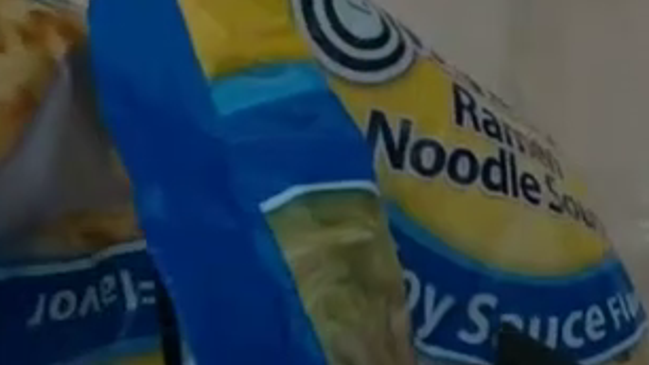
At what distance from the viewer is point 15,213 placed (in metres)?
0.106

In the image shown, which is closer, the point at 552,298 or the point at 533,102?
the point at 552,298

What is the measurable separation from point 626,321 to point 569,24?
13.4cm

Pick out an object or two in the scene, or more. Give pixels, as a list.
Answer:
- blue-and-yellow packet (367, 259)

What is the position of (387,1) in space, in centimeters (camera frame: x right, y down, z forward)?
(2.2, -6.0, 23.5)

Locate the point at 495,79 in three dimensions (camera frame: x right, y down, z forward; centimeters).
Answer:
(5.4, -3.2, 21.8)

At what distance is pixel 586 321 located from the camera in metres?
0.106

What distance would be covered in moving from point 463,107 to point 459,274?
2.8 cm

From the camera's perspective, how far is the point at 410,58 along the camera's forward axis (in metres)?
0.107

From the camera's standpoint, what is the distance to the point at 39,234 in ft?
0.356

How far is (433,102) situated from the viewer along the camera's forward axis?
0.107 m

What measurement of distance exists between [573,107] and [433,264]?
0.131 meters

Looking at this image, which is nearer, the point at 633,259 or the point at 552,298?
the point at 552,298

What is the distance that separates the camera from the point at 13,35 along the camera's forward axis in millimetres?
108

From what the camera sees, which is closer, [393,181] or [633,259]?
[393,181]

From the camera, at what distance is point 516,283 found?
104 mm

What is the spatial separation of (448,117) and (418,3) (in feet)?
0.442

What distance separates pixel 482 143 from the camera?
0.109 m
